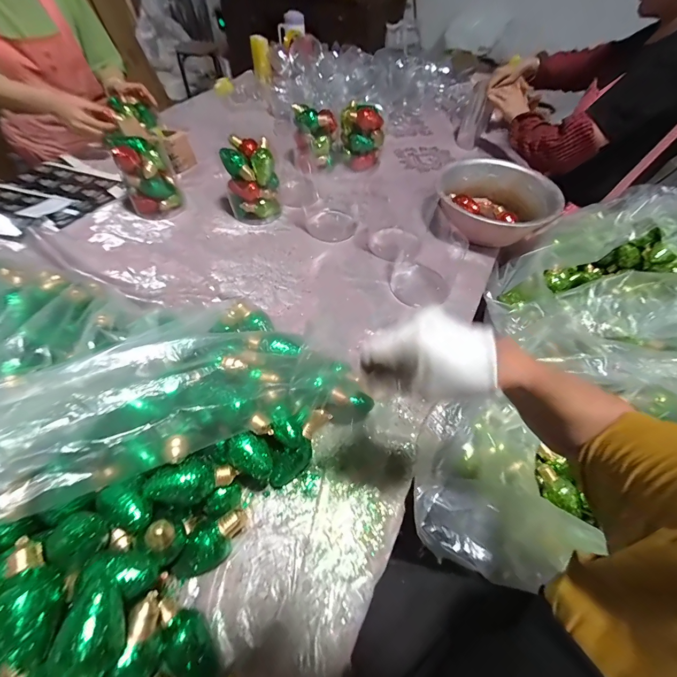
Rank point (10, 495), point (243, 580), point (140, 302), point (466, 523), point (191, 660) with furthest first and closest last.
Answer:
1. point (140, 302)
2. point (466, 523)
3. point (243, 580)
4. point (191, 660)
5. point (10, 495)

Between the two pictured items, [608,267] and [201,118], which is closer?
[608,267]

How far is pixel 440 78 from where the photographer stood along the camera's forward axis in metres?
1.271

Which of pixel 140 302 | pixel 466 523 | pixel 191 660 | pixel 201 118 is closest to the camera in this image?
pixel 191 660

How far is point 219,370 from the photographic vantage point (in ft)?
1.396

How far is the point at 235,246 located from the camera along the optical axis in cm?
78.9

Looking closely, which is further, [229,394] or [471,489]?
[471,489]

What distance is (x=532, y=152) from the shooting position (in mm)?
864

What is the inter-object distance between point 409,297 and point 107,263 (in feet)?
2.175

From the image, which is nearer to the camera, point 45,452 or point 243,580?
point 45,452

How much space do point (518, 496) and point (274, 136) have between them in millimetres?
1189

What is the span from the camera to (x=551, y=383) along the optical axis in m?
0.292

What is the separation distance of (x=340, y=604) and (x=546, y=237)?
884 mm

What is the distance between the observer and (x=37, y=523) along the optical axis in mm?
361

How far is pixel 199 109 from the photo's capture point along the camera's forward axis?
1240mm

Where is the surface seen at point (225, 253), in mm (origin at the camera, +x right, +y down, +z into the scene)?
(-260, -196, 775)

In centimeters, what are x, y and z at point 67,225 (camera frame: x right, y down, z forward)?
(-65.3, -27.2, 80.6)

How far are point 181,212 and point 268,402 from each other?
25.89 inches

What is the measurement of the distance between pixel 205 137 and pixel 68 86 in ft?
1.377

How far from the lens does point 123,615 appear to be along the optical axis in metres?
0.301

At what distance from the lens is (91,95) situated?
110.5 cm

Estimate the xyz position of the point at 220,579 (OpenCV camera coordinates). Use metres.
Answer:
(-0.145, 0.295, 0.411)

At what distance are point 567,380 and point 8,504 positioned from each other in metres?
0.504
